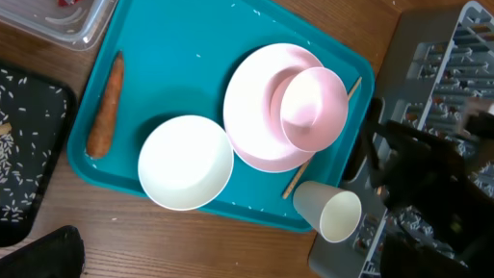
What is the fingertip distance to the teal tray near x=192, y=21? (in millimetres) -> About 354 millimeters.
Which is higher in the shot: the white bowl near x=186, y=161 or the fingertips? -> The white bowl near x=186, y=161.
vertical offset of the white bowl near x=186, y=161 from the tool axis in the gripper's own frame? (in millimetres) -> Down: 140 millimeters.
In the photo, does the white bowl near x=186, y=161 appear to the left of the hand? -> Yes.
